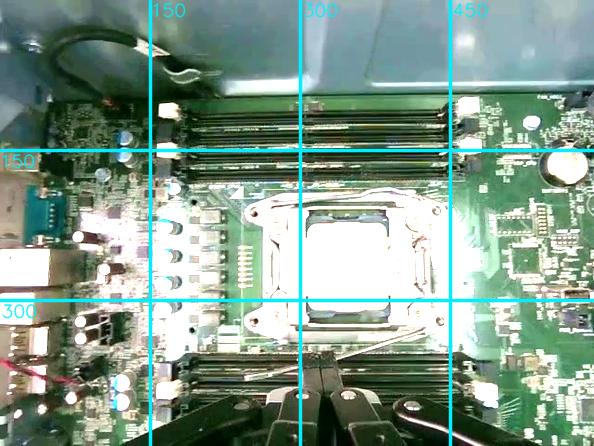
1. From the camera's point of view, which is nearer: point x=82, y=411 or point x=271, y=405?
Point x=271, y=405
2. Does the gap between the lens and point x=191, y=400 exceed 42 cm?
No
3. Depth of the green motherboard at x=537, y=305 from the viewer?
18.6 cm
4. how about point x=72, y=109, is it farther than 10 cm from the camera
Yes
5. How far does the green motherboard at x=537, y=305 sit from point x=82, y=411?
23.9 cm
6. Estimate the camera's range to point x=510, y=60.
17.0 cm
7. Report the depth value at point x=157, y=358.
18.7 cm
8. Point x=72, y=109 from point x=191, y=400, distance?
16.6 cm
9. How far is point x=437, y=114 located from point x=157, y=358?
19.1 cm
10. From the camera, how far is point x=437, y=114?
19.1 cm
